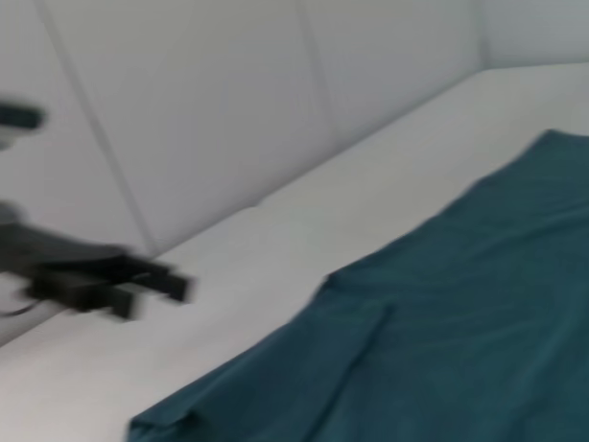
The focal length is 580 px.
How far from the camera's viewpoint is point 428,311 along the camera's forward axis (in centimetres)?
53.6

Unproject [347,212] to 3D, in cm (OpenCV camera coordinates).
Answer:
(7.4, -1.2, 80.0)

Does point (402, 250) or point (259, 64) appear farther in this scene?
point (259, 64)

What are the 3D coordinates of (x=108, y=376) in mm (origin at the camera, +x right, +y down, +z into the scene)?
(-201, 168, 633)

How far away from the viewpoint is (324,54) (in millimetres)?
985

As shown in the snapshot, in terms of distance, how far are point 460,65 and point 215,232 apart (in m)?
0.618

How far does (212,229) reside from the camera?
918mm

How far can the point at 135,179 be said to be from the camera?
0.858 metres

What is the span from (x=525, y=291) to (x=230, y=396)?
276 mm

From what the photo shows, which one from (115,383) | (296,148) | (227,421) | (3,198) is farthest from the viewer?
(296,148)

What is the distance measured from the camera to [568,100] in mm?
873

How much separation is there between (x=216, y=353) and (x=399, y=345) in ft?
0.645

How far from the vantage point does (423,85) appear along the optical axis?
1127 mm

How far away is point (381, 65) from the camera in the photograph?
3.469ft

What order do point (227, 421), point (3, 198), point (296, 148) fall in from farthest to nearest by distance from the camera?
point (296, 148)
point (3, 198)
point (227, 421)

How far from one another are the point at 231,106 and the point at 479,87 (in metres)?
0.498

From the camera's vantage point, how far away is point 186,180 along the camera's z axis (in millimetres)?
903

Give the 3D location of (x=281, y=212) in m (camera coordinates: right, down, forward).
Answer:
(-0.020, -0.013, 0.887)

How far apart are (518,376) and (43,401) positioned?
48.7cm

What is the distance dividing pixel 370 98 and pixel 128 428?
0.735 m

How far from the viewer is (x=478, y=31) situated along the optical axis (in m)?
1.150

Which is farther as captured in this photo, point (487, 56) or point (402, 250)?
point (487, 56)
